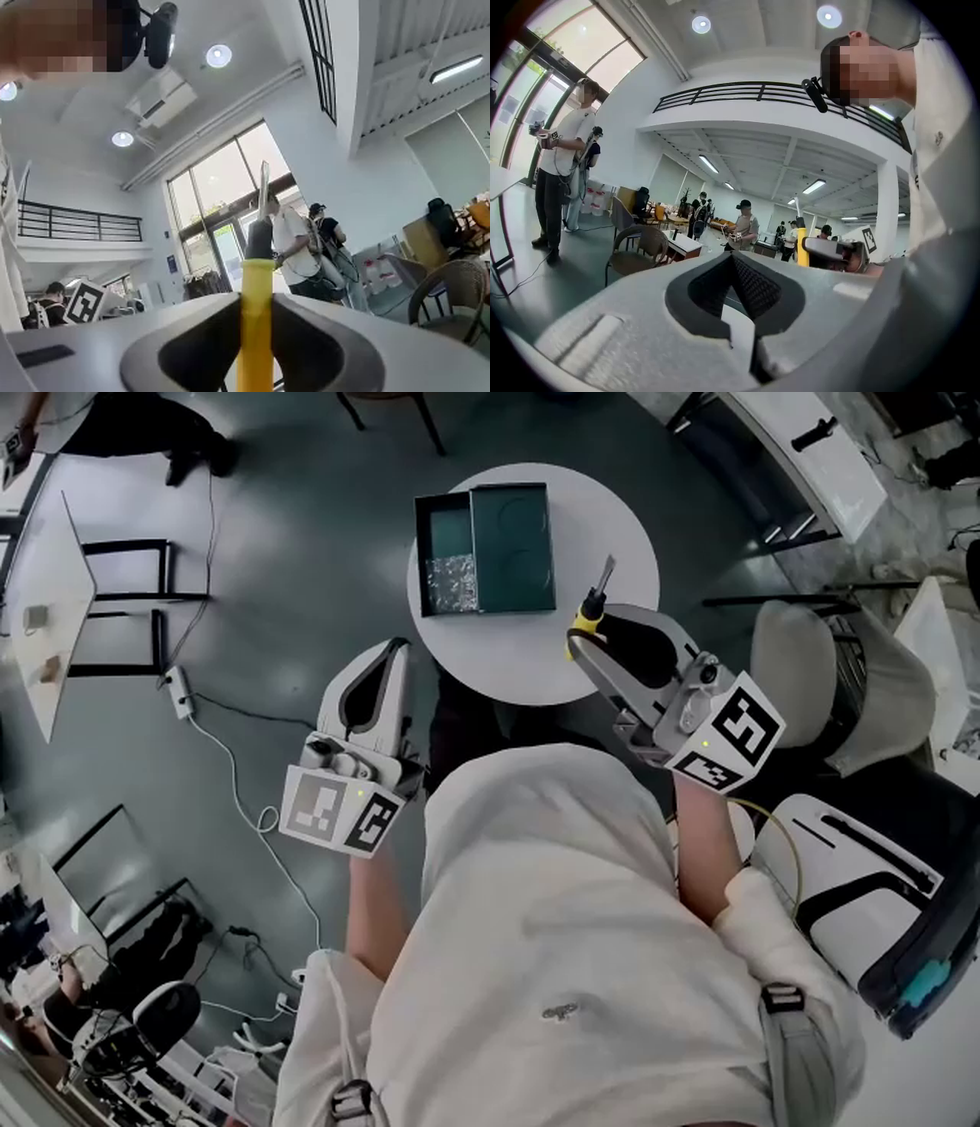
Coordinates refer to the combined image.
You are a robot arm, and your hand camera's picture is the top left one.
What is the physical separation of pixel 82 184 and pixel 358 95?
260.96 inches

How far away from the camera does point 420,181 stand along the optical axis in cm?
306.2

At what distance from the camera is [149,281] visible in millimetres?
5045

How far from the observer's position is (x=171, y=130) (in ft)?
18.147

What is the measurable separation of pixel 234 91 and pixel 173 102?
1638 millimetres

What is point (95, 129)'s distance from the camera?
4423mm

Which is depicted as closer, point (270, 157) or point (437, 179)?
point (437, 179)

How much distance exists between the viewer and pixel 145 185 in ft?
20.258

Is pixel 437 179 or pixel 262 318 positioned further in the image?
pixel 437 179

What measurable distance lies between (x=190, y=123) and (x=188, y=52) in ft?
6.543

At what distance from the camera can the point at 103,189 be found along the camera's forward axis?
5.275 m

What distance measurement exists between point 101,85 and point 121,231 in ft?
13.055

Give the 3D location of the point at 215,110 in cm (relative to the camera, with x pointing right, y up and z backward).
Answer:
(-81.8, 229.7, -503.4)

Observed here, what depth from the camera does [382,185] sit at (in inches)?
132.88

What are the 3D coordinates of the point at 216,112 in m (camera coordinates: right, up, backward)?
(-0.776, 2.244, -5.002)

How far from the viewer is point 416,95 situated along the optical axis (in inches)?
106.36

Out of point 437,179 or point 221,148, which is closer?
point 437,179
